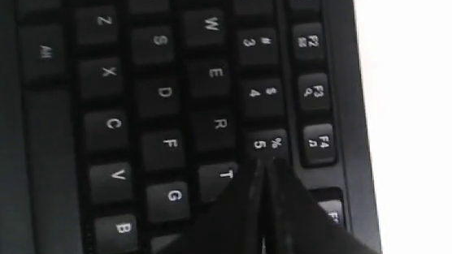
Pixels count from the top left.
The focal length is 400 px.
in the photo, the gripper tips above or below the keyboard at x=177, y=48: Below
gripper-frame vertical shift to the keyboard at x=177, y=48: Up by 3.9 centimetres
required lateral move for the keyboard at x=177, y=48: Left
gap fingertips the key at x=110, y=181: 5.9 centimetres
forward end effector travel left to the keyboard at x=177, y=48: 4.4 centimetres
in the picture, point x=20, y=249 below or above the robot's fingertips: Below
